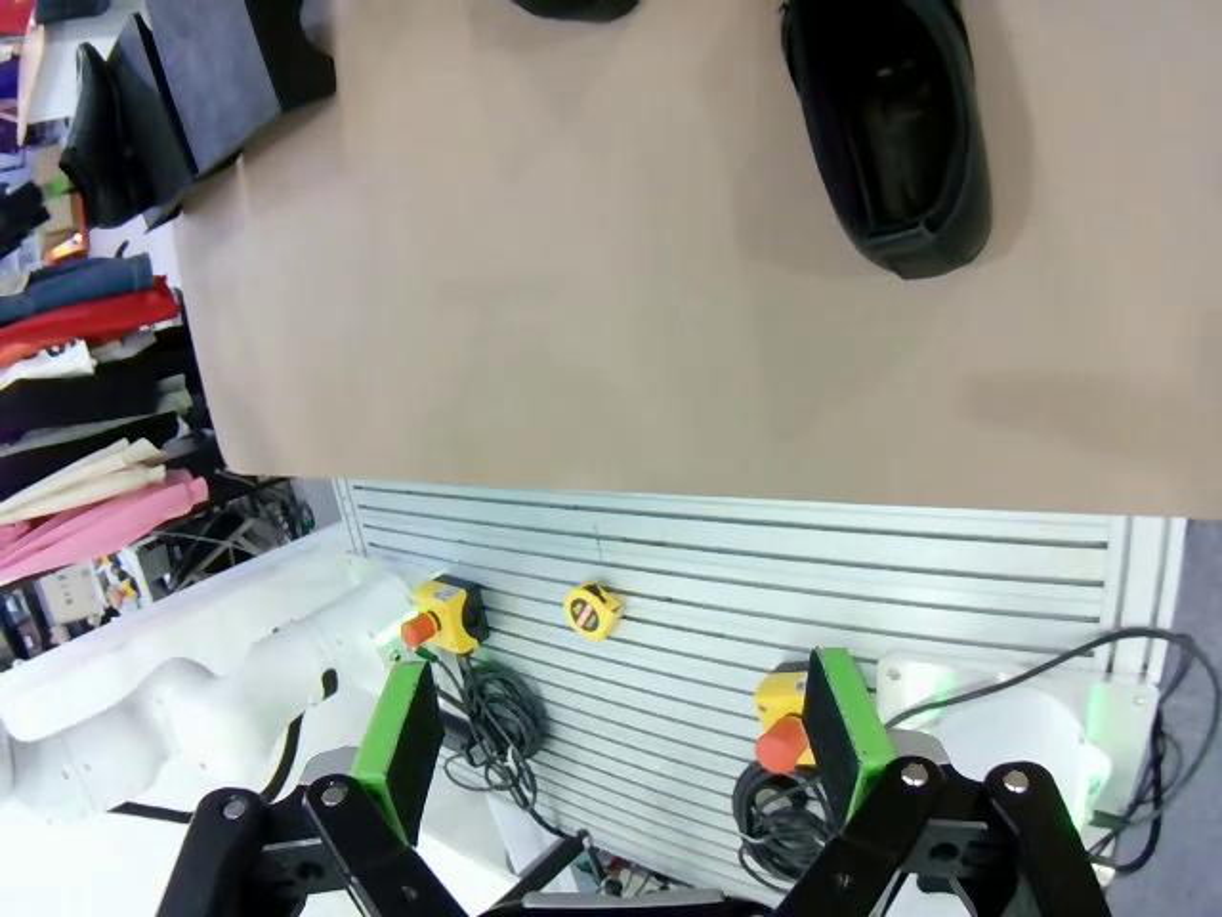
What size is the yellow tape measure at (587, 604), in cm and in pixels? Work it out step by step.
Real size ≈ 5.5 cm
Endpoints: (573, 591), (610, 627)
Size in pixels = √((610 - 573)² + (627 - 591)²) = 52 px
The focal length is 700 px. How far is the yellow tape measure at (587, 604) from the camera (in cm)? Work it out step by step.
Distance from the camera = focal length · real size / size in pixels = 700 · 5.5 / 52 = 74.0 cm
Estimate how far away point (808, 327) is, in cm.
36.1
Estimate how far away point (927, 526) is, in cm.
49.3
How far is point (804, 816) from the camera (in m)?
0.62
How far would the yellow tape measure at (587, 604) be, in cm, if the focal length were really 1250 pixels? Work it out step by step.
Distance from the camera = focal length · real size / size in pixels = 1250 · 5.5 / 52 = 132.2 cm
